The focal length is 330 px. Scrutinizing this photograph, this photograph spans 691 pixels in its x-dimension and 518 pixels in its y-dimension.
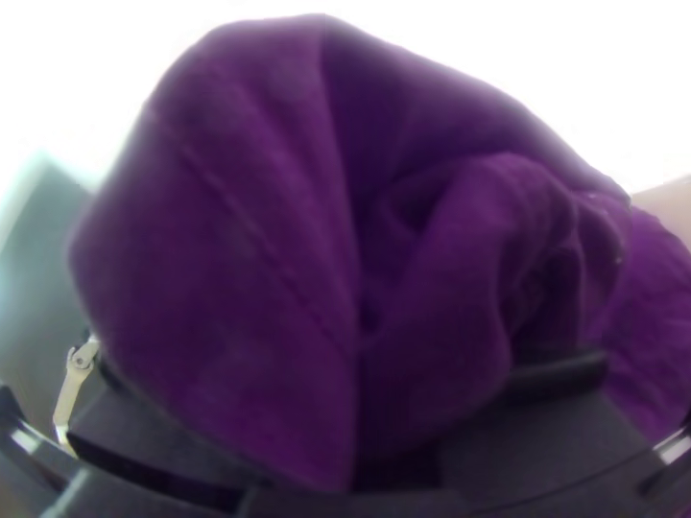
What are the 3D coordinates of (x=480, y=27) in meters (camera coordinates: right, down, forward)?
(0.152, -0.256, 0.279)

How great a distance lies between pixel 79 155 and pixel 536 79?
1.29 metres

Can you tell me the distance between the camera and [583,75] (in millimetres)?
273

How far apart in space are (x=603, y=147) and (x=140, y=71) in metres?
0.80

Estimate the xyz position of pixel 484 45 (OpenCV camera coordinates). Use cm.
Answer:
(16.2, -24.4, 29.9)

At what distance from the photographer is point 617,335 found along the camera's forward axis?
0.20m

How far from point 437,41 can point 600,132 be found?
26.1cm

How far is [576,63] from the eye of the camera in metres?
0.27

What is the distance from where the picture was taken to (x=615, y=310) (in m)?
0.21

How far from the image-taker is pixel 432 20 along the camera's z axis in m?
0.29

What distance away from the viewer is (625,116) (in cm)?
28.6

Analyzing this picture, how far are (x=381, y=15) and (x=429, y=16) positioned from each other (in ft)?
0.19

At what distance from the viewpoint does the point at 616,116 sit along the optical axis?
29.4cm

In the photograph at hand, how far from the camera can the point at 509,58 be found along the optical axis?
30.2 cm

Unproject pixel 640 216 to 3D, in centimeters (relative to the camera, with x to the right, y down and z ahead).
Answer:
(26.8, -2.9, 20.8)

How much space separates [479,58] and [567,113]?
5.68 inches

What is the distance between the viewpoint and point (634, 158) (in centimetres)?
30.1
